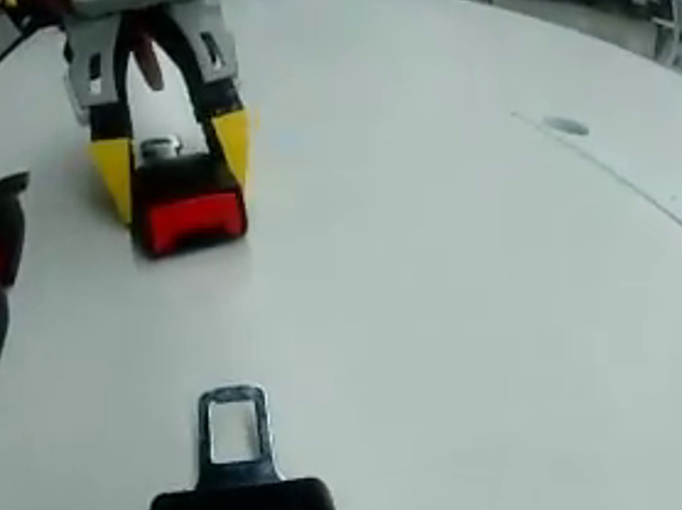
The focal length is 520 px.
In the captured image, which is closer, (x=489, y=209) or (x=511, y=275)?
(x=511, y=275)

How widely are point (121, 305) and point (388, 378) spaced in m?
0.122

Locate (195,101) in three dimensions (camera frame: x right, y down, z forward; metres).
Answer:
(-0.077, -0.088, 0.275)

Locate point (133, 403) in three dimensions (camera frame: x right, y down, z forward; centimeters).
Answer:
(-7.4, 5.2, 17.0)

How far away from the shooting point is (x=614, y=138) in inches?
16.57

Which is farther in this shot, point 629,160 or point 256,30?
point 256,30

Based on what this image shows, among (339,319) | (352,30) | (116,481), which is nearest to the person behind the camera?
(116,481)

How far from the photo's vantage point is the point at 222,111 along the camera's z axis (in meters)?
0.269

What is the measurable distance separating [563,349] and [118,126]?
0.777ft

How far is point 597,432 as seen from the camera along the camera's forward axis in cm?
16.4

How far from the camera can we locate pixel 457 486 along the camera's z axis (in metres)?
0.147

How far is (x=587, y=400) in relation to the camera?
0.581 ft

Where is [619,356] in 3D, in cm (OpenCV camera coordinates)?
(12.1, 3.6, 19.7)

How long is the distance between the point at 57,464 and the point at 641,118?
60.5 cm

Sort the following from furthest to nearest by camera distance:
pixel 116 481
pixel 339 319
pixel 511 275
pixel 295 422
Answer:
1. pixel 511 275
2. pixel 339 319
3. pixel 295 422
4. pixel 116 481

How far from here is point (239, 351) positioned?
19.3 centimetres

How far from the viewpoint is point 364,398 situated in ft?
0.576

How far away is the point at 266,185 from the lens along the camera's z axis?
0.309 metres

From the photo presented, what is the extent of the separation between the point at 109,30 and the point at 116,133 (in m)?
0.064

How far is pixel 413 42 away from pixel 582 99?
26.6 cm

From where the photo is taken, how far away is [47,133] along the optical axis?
1.417 feet

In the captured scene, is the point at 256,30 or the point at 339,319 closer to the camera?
the point at 339,319

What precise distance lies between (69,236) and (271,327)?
0.146 m
